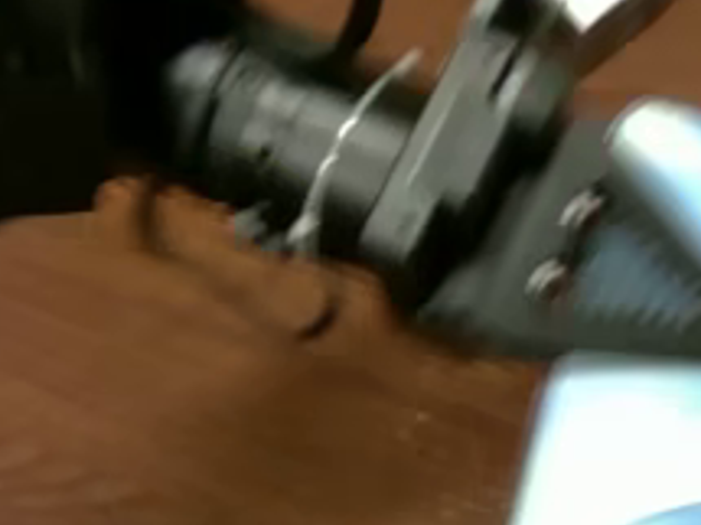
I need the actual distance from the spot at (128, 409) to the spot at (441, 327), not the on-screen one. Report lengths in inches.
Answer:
11.8 in
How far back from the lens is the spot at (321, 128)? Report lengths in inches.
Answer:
Estimated at 11.0 in.
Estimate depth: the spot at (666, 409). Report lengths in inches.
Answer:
I'd say 11.1 in.
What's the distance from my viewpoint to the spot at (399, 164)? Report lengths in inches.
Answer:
10.2 in.
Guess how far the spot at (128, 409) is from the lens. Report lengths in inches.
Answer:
It's about 21.1 in away.
